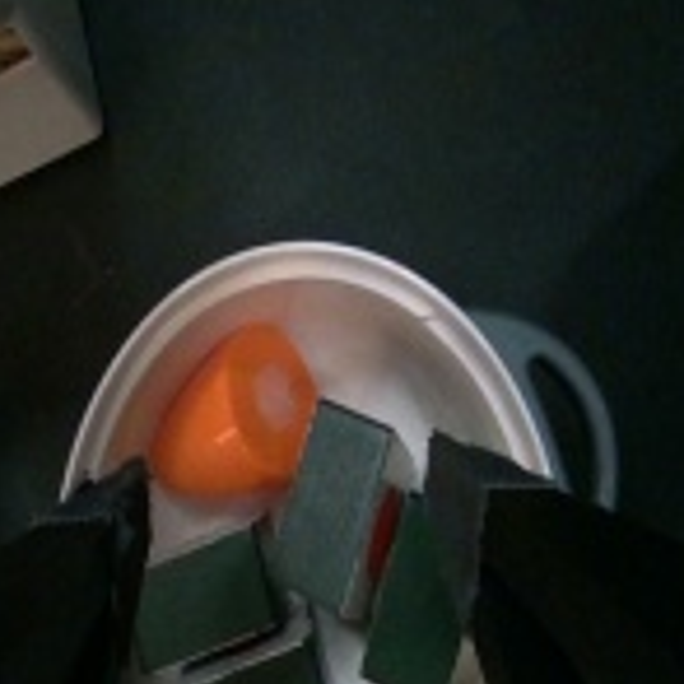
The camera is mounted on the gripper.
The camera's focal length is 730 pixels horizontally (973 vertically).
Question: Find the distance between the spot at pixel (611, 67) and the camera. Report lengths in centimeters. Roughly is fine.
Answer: 25 centimeters

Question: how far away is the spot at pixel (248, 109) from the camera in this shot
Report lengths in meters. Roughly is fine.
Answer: 0.25 meters

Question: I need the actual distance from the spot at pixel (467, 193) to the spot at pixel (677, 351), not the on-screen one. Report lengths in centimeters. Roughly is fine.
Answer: 7 centimeters

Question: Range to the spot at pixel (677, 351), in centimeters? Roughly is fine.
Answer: 24 centimeters

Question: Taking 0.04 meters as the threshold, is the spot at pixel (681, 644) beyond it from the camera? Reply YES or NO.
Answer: YES

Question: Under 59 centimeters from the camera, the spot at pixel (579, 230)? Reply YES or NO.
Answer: YES

